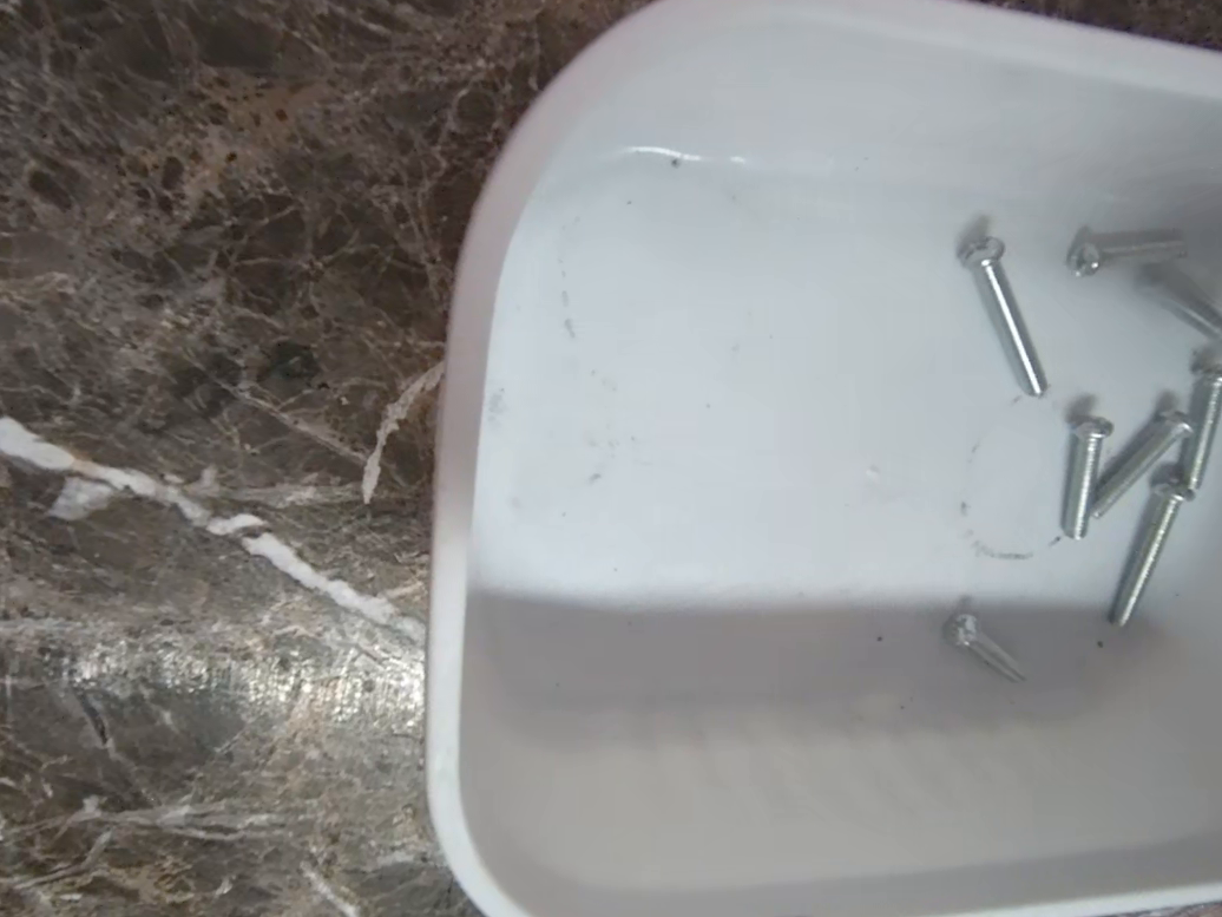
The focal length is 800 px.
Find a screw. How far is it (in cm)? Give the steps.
Pixel: (984, 257)
Opposite edges: (976, 241), (1046, 385)
Apparent size = √((1046 − 976)² + (385 − 241)²) = 160 px
Actual size ≈ 4.1 cm
Depth = focal length × actual size ÷ apparent size = 800 × 4.1 ÷ 160 = 20.5 cm
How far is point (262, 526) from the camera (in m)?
0.17
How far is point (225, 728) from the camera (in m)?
0.19
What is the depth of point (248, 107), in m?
0.15
